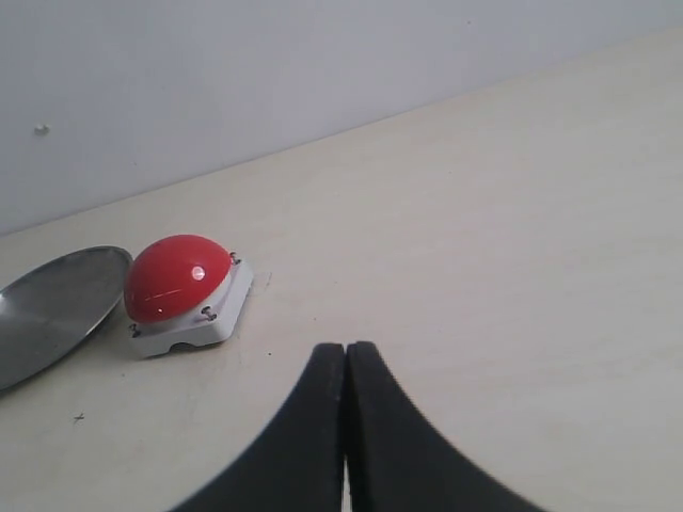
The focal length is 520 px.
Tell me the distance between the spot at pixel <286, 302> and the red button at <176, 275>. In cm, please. 9.1 centimetres
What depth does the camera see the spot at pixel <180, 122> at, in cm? 69.7 centimetres
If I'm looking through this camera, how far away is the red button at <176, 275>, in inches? 16.5 inches
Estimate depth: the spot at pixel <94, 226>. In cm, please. 72.4 centimetres
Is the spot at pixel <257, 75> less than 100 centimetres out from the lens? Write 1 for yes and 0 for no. 1
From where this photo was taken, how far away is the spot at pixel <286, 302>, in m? 0.443 metres
